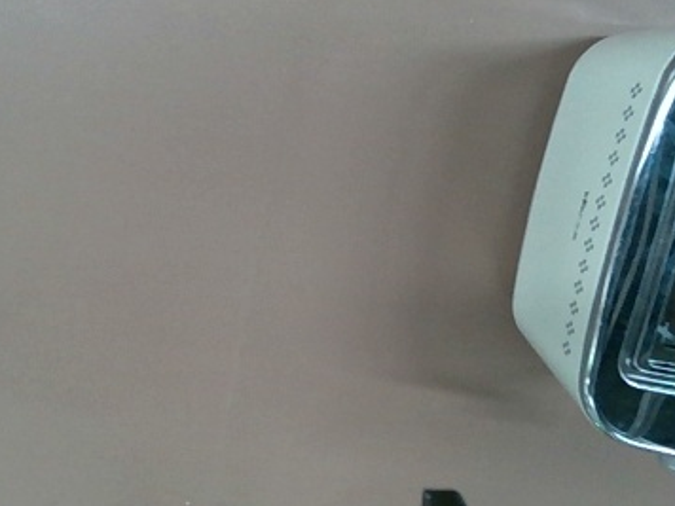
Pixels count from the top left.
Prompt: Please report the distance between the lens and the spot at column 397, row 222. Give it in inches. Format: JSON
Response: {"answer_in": 23.5}

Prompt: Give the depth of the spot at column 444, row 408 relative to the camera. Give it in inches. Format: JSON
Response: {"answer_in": 25.0}

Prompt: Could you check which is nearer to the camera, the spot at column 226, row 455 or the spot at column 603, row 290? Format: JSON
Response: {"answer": "spot at column 603, row 290"}

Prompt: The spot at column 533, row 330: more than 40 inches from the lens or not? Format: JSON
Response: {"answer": false}

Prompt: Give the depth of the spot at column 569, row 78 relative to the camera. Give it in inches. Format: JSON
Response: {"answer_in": 22.3}

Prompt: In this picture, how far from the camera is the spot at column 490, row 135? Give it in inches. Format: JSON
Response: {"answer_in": 22.9}

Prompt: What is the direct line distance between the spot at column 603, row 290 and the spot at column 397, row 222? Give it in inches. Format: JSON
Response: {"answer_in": 7.8}

